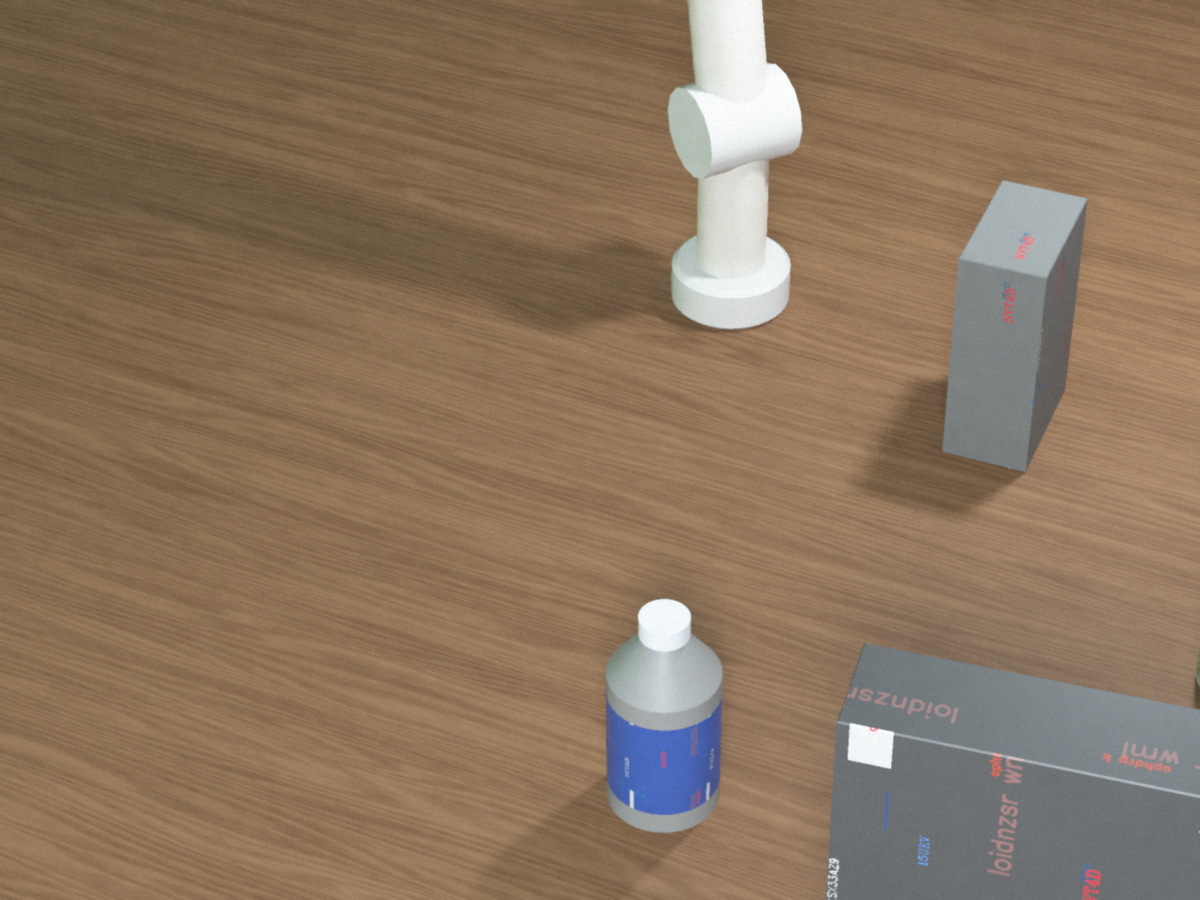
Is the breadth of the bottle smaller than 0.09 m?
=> Yep
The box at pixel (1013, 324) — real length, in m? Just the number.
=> 0.19
